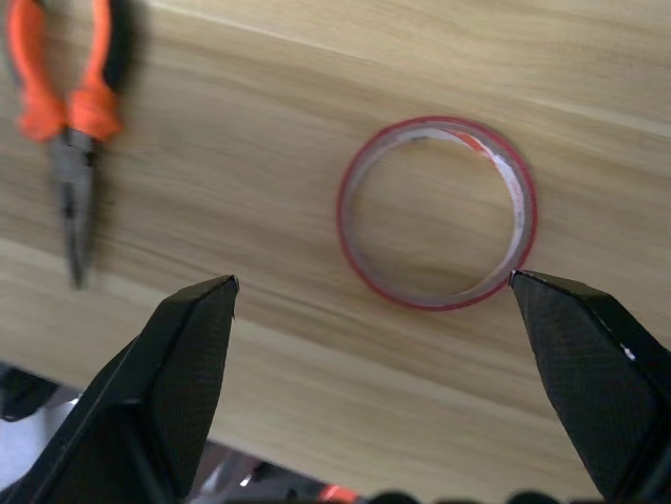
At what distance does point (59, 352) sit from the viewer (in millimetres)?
197

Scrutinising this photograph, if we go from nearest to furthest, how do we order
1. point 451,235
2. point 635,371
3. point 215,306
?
1. point 635,371
2. point 215,306
3. point 451,235

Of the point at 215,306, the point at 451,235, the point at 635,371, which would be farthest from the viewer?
the point at 451,235

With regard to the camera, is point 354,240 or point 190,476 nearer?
point 190,476

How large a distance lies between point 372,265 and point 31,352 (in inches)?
6.66

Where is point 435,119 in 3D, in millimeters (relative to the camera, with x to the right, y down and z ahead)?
(47, -59, 182)

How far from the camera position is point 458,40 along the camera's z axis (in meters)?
0.183

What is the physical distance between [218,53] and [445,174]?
0.391 feet

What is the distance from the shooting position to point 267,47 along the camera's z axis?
19.1cm

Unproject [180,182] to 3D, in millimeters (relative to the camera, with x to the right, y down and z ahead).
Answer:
(-69, -32, 191)

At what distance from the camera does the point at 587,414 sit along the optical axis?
0.244 feet

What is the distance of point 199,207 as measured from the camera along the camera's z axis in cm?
19.0

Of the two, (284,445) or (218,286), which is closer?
(218,286)

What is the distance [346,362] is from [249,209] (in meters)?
0.082

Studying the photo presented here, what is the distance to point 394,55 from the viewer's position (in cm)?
18.5

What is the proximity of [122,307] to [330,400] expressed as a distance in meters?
0.105

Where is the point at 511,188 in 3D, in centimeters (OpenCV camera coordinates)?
(7.9, -2.8, 17.9)

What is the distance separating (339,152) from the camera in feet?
0.610

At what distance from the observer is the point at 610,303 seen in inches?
3.00

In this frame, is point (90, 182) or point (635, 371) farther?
point (90, 182)

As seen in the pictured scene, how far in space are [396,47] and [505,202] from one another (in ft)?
0.277

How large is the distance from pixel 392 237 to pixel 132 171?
124 millimetres

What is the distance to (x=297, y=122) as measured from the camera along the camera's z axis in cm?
18.8
